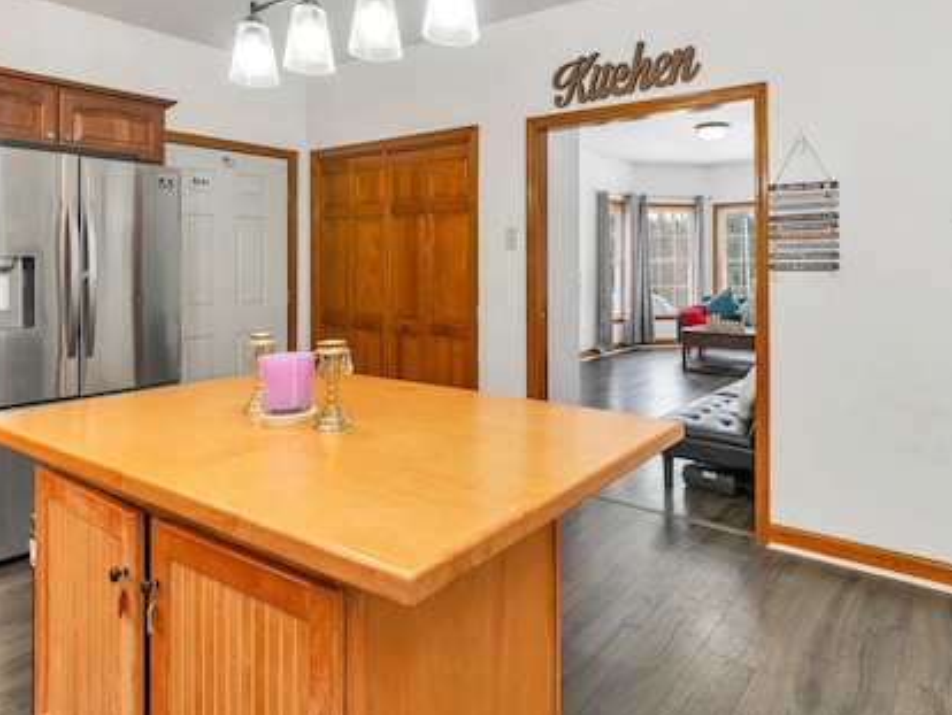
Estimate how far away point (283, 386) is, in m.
1.569
